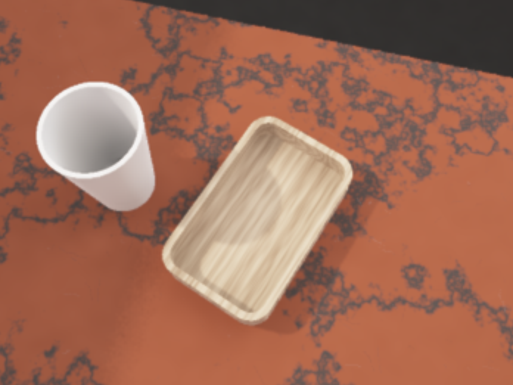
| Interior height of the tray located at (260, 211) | 2.5 cm |
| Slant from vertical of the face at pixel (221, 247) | 90 deg |
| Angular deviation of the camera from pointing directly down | 19 deg |
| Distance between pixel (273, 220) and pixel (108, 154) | 15.3 cm |
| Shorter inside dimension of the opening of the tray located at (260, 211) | 8.6 cm |
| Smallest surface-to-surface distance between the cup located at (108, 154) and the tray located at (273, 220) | 4.1 cm |
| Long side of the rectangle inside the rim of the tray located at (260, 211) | 14.5 cm |
